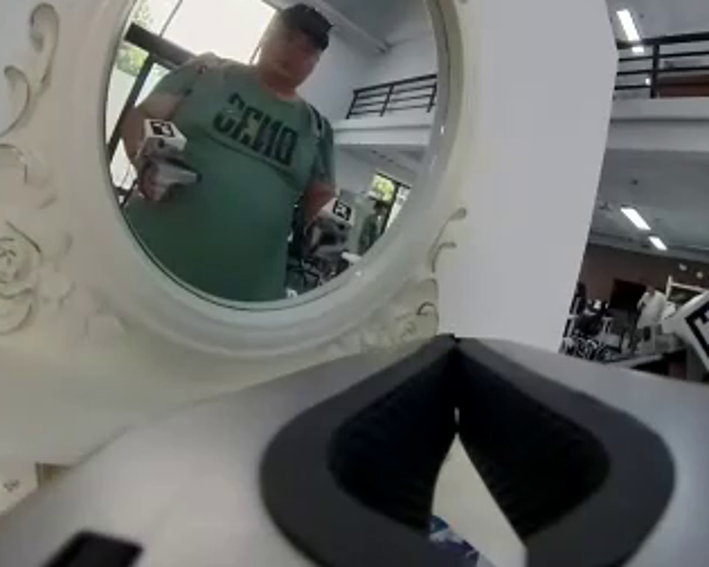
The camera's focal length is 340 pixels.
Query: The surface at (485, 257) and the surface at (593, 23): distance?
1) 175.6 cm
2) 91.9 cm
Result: 2
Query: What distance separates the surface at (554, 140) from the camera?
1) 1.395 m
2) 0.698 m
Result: 2
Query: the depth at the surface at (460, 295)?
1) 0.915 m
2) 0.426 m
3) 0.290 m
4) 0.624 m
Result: 4
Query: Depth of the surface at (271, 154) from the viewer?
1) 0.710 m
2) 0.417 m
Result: 2
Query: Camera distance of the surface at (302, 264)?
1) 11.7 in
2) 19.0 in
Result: 2
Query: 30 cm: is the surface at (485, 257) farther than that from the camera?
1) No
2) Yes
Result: 2
